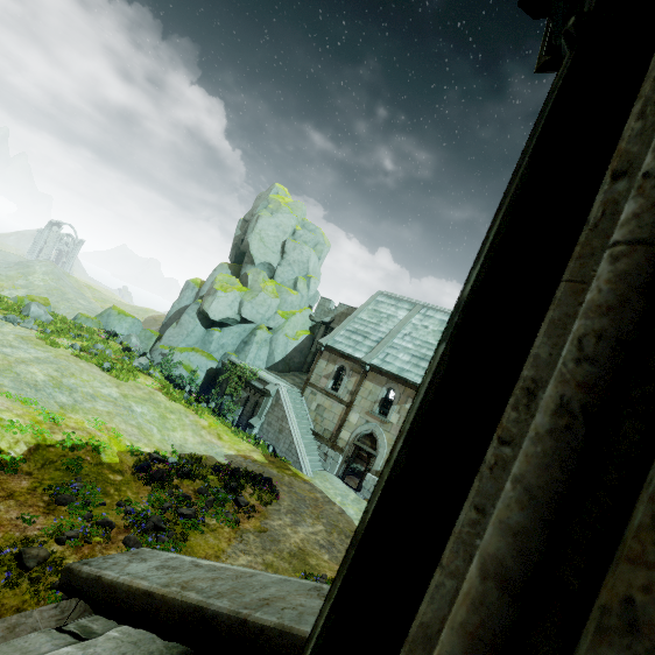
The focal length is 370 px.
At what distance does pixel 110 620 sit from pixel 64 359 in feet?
67.9

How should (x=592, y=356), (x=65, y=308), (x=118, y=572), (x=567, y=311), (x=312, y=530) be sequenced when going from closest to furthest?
1. (x=592, y=356)
2. (x=567, y=311)
3. (x=118, y=572)
4. (x=312, y=530)
5. (x=65, y=308)

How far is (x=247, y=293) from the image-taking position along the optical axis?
30.4 metres

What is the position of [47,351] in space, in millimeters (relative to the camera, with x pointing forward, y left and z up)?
(18745, 14314, -1247)

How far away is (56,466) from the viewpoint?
11490 millimetres

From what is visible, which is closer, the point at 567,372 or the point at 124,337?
the point at 567,372

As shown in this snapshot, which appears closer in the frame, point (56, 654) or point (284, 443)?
point (56, 654)

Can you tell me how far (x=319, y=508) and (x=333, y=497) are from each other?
2.50 m

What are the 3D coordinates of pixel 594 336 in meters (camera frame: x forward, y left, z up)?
(0.43, -0.31, -0.01)

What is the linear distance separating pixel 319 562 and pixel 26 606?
29.3 feet

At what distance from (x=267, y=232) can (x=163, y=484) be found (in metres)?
25.6

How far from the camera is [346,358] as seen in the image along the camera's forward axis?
1002 inches

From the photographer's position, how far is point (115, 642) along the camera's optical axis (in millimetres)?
1785

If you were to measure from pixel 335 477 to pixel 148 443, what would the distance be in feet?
38.4

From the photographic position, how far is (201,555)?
1081 centimetres

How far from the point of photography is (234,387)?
26.9 m

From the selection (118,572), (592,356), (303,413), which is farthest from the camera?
(303,413)

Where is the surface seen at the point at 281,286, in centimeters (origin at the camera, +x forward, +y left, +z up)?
(3313, 413, 361)

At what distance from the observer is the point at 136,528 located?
10678 millimetres

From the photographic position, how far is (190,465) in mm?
15699

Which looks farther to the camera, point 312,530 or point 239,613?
point 312,530

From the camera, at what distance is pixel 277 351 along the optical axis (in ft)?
100

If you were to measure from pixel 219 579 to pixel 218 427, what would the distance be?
2157cm
